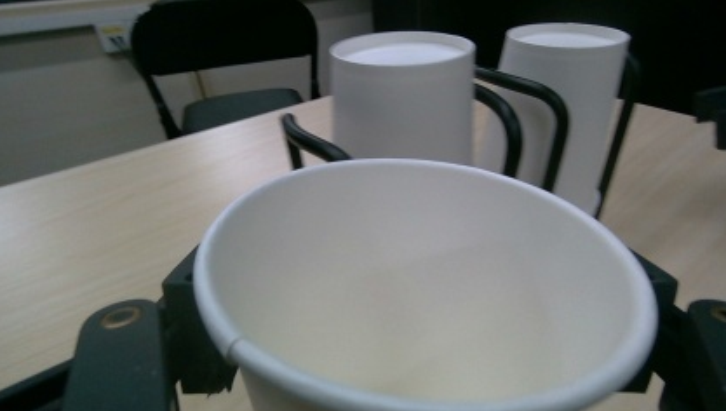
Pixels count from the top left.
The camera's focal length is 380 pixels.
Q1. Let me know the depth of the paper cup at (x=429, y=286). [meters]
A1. 0.101

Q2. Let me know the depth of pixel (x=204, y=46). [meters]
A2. 0.908

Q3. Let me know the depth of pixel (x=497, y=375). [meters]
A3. 0.088

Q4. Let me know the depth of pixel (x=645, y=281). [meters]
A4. 0.065

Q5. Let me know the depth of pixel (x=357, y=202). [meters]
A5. 0.098

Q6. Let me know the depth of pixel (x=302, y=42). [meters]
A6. 0.982

